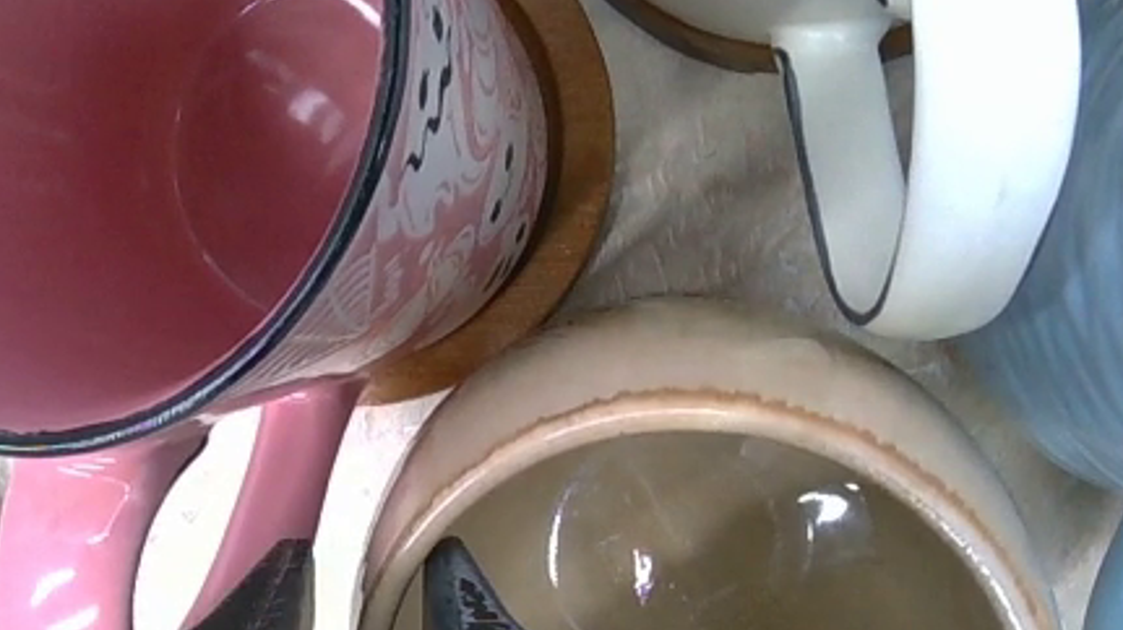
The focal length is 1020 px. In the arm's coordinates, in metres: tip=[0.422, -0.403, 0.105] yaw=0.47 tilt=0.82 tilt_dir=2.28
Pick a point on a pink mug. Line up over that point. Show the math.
Pink mug: at (178, 29)
Going straight down, the gripper lands at: (368, 559)
Gap right in the picture ≈ -0.052 m
Gap up in the picture ≈ 0.092 m
Picture right, in the arm's axes = (cos(yaw), sin(yaw)) = (cos(0.47), sin(0.47)) = (0.892, 0.453)
Picture up, in the arm's axes = (-sin(yaw), cos(yaw)) = (-0.453, 0.892)
Move = gap right × picture right + gap up × picture up = -0.052 × (0.892, 0.453) + 0.092 × (-0.453, 0.892) = (-0.088, 0.059) m
New position = tip + move = (0.422, -0.403) + (-0.088, 0.059) = (0.334, -0.344) m
Distance to move = √((-0.088)² + 0.059²) = 0.106 m
Lined up to begin with (within 0.02 m)? 0.106 ≥ 0.02, so no
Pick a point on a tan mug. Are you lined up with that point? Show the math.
Tan mug: at (728, 511)
Going straight down, the gripper lands at: (368, 559)
Gap right in the picture ≈ 0.054 m
Gap up in the picture ≈ 0.000 m
Picture right, in the arm's axes = (cos(yaw), sin(yaw)) = (cos(0.47), sin(0.47)) = (0.892, 0.453)
Picture up, in the arm's axes = (-sin(yaw), cos(yaw)) = (-0.453, 0.892)
Move = gap right × picture right + gap up × picture up = 0.054 × (0.892, 0.453) + 0.000 × (-0.453, 0.892) = (0.048, 0.024) m
New position = tip + move = (0.422, -0.403) + (0.048, 0.024) = (0.470, -0.379) m
Distance to move = √(0.048² + 0.024²) = 0.054 m
Lined up (within 0.02 m)? 0.054 ≥ 0.02, so no
